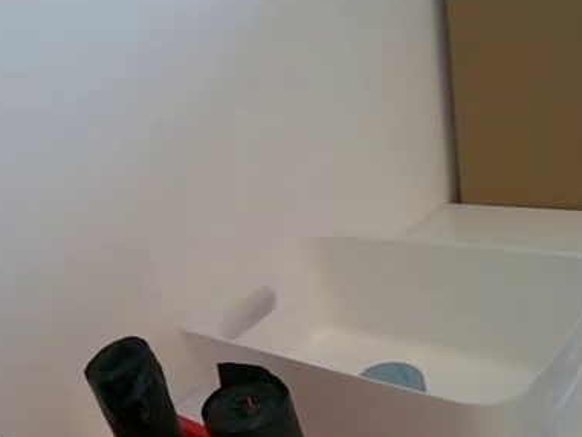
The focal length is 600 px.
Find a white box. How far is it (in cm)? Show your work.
Location: (495, 324)
Edges: (187, 320), (574, 401)
Span in the image = √((574 − 187)² + (401 − 320)²) = 395 px
Real span ≈ 30.7 cm
Distance from the camera = focal length × real span ÷ span in the image = 600 × 30.7 ÷ 395 = 46.6 cm
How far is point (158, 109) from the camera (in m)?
0.539
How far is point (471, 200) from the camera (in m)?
0.883
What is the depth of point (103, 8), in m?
0.488
